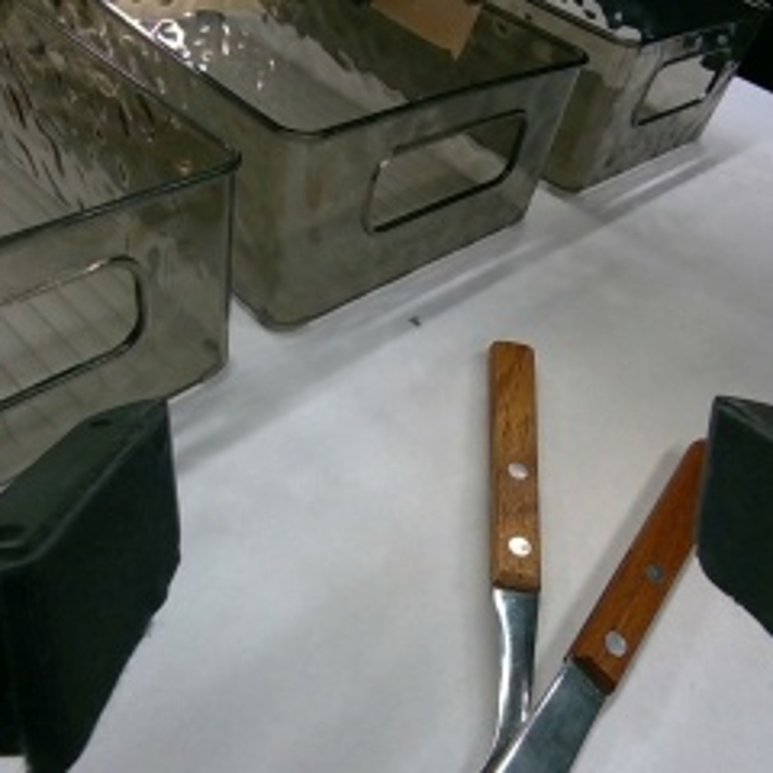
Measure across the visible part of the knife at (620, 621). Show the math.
True size: about 1.5 cm
Endpoints: (597, 606), (646, 637)
Size in the image = sqrt((646 - 597)^2 + (637 - 606)^2) = 58 px
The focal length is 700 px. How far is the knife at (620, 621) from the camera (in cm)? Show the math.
Distance from the camera = focal length * true size / size in the image = 700 * 1.5 / 58 = 18.1 cm
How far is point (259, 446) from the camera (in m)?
0.214
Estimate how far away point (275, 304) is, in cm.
24.2
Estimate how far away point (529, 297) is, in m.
0.289
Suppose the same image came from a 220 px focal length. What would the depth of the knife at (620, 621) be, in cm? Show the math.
Distance from the camera = focal length * true size / size in the image = 220 * 1.5 / 58 = 5.7 cm
